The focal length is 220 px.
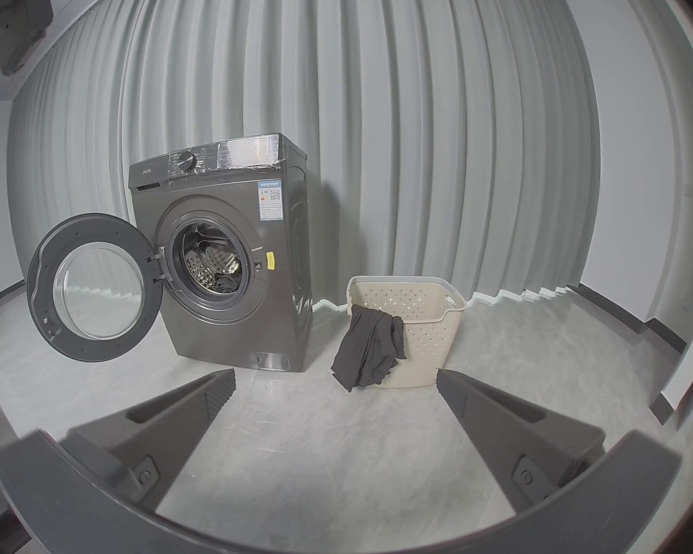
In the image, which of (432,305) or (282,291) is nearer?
(282,291)

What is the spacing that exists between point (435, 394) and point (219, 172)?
1.029 m

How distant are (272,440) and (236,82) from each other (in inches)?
63.05

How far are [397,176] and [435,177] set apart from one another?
22.1 centimetres

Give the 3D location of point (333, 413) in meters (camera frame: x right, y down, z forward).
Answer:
(-0.037, 0.462, 0.668)

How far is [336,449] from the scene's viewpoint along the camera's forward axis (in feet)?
1.793

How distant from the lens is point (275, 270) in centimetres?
63.5

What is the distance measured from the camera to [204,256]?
3.038 ft

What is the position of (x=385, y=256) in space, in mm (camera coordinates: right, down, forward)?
(219, -113, 1194)

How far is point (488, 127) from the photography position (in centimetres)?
91.1

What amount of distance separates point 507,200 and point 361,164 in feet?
2.970

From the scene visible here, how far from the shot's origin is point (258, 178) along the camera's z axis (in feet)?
1.723

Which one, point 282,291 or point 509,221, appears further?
point 509,221

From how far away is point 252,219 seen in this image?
0.572m

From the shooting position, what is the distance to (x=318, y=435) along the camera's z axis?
0.589 meters

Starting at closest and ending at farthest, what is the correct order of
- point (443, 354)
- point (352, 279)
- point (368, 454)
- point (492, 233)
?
point (368, 454), point (443, 354), point (352, 279), point (492, 233)

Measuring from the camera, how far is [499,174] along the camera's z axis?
40.84 inches

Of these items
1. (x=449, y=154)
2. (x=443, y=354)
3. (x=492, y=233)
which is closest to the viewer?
(x=443, y=354)

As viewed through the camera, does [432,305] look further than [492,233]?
No

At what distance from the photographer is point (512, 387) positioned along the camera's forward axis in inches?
27.71

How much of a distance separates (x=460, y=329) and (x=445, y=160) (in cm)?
90.6

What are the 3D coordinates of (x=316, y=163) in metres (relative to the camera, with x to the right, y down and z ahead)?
(-0.151, -0.586, 1.026)

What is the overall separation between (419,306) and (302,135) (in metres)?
0.966
